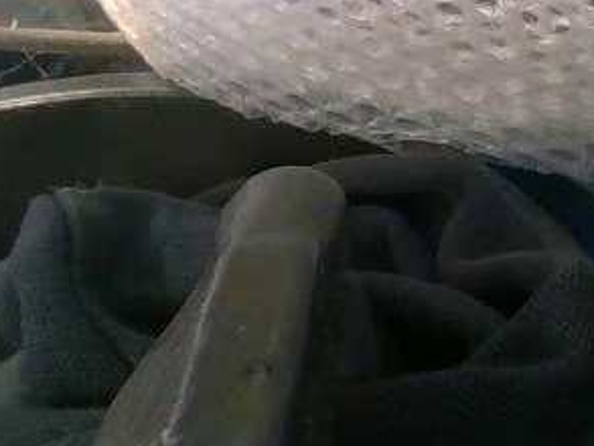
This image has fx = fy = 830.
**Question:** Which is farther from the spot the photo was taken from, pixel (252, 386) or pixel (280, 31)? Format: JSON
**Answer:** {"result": "pixel (280, 31)"}

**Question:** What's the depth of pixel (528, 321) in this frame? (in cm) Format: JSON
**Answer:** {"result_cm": 9.9}

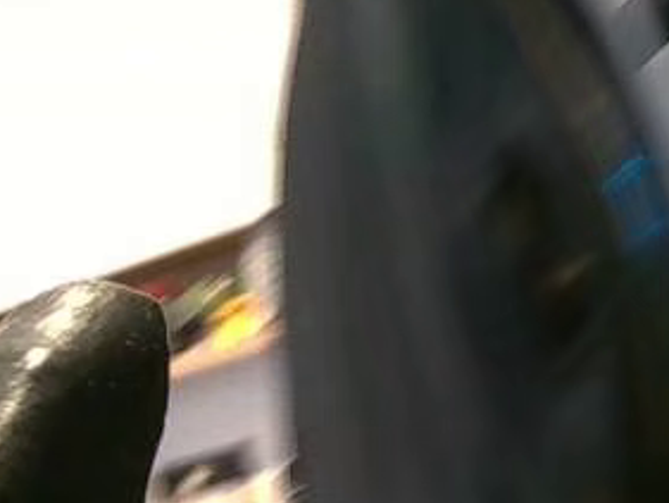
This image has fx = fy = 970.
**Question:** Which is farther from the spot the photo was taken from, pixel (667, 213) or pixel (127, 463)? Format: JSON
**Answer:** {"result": "pixel (667, 213)"}

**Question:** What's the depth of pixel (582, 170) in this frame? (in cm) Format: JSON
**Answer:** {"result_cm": 28.4}

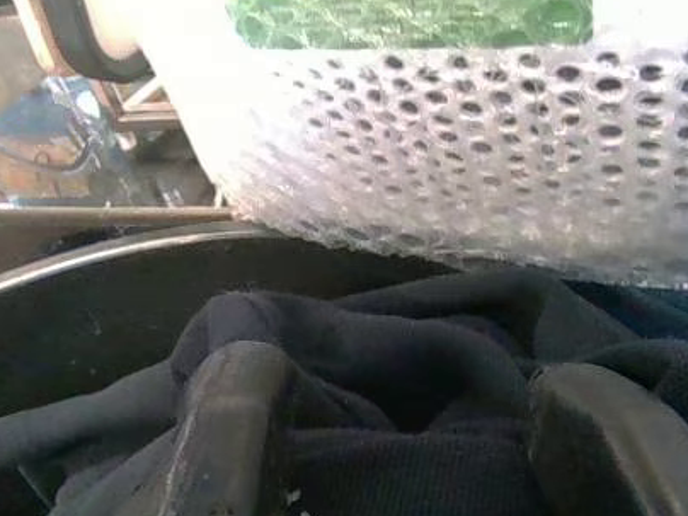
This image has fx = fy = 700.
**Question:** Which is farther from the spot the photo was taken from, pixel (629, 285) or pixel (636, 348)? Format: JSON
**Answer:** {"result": "pixel (629, 285)"}

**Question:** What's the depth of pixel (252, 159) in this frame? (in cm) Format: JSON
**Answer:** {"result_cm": 20.4}

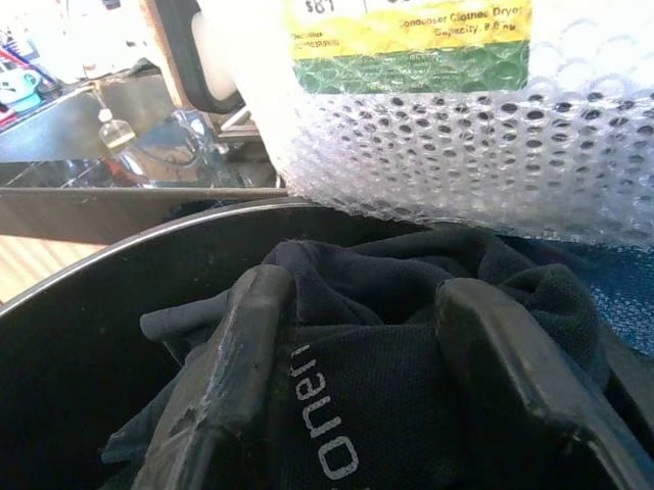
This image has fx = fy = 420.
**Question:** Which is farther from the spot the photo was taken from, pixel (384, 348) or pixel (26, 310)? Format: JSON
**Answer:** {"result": "pixel (26, 310)"}

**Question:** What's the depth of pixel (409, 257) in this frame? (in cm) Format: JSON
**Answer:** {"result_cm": 14.7}

